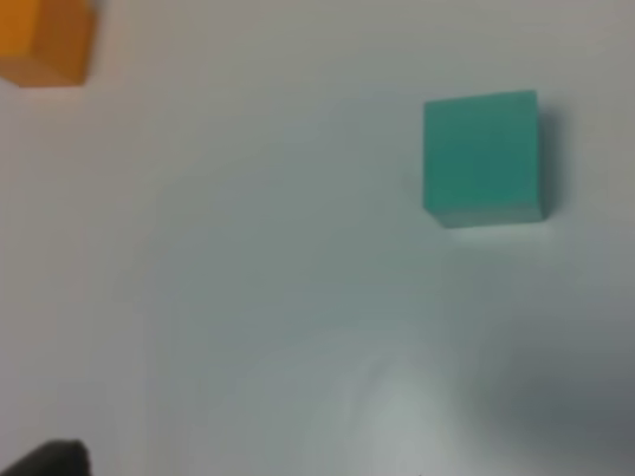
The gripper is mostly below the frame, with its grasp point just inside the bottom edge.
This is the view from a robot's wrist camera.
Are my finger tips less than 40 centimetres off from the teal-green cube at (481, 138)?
Yes.

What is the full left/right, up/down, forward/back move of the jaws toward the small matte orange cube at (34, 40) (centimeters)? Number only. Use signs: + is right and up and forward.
-15.9, 5.2, 26.9

